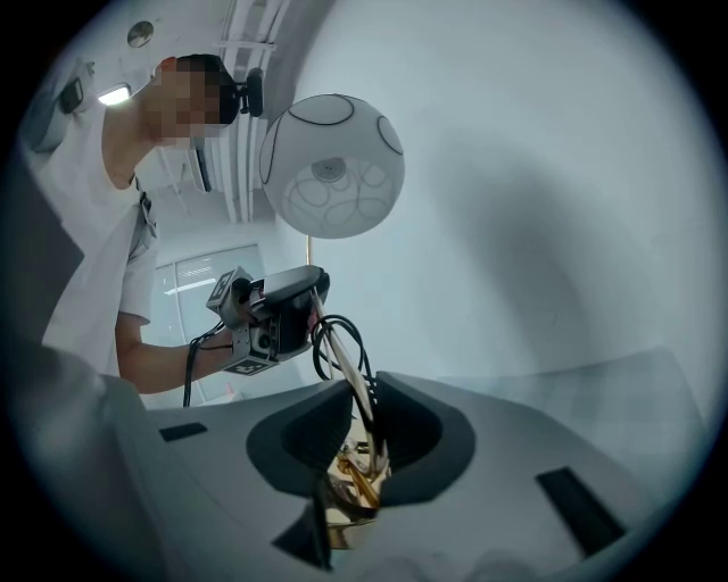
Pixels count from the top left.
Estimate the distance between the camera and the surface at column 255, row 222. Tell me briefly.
81.6 inches.

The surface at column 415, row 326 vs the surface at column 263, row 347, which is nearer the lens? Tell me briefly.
The nearer one is the surface at column 263, row 347.

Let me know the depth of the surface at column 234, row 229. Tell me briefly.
Somewhere near 75.6 inches.

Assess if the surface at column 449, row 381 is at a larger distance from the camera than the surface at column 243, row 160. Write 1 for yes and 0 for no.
0

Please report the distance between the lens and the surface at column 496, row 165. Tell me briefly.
It's about 9.6 inches away.

